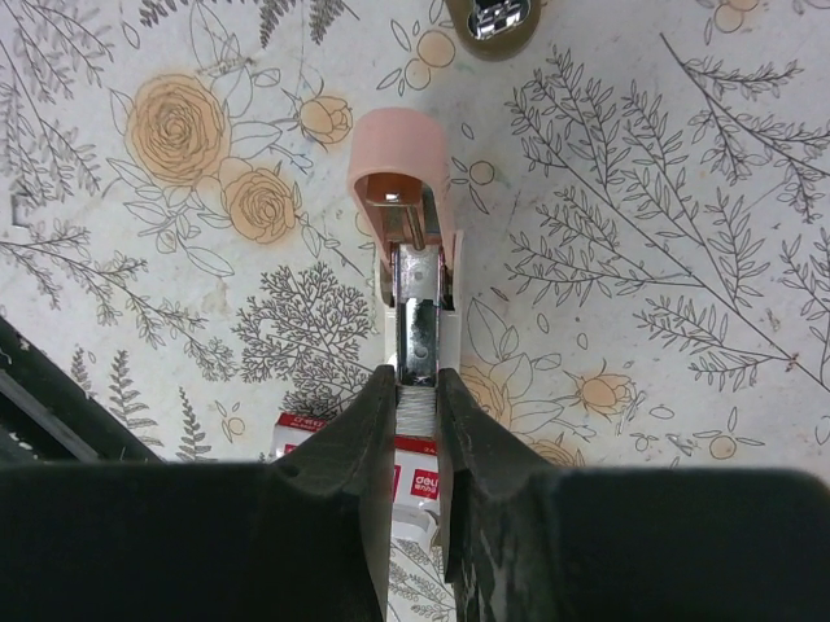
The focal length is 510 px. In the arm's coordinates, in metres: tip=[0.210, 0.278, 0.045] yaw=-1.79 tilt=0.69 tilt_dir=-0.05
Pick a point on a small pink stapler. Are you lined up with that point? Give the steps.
Small pink stapler: at (398, 167)
Spot straight below the gripper: (423, 367)
Gap right in the image ≈ 0.001 m
Gap up in the image ≈ 0.058 m
Image right, in the arm's axes = (cos(yaw), sin(yaw)) = (cos(-1.79), sin(-1.79)) = (-0.217, -0.976)
Image up, in the arm's axes = (-sin(yaw), cos(yaw)) = (0.976, -0.217)
Move = gap right × image right + gap up × image up = 0.001 × (-0.217, -0.976) + 0.058 × (0.976, -0.217) = (0.056, -0.014) m
New position = tip + move = (0.210, 0.278) + (0.056, -0.014) = (0.266, 0.264) m
Distance to move = √(0.056² + (-0.014)²) = 0.058 m
Lined up (within 0.02 m)? 0.058 ≥ 0.02, so no
